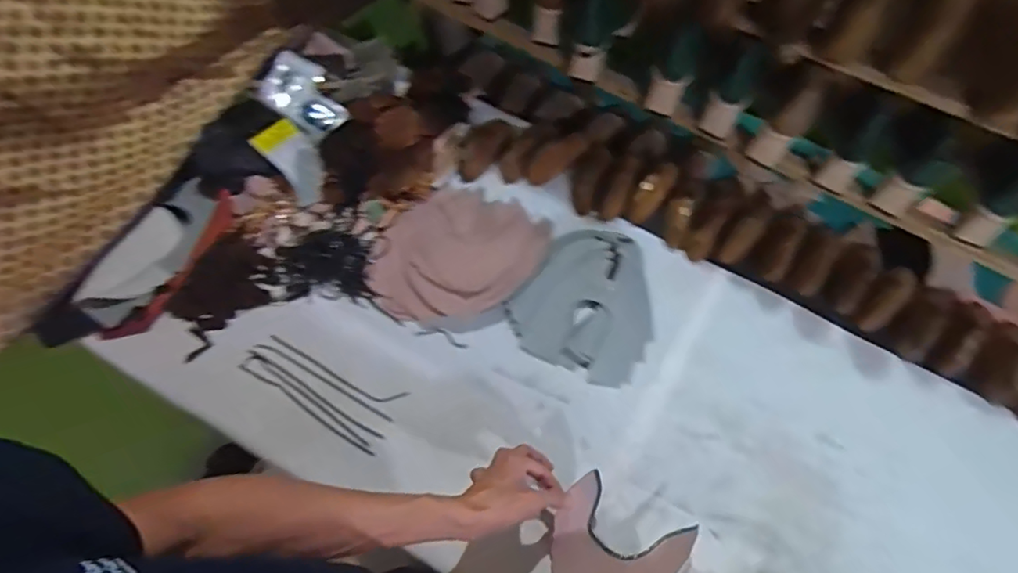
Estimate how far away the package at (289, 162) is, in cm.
87.6
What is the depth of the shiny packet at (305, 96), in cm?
92.8
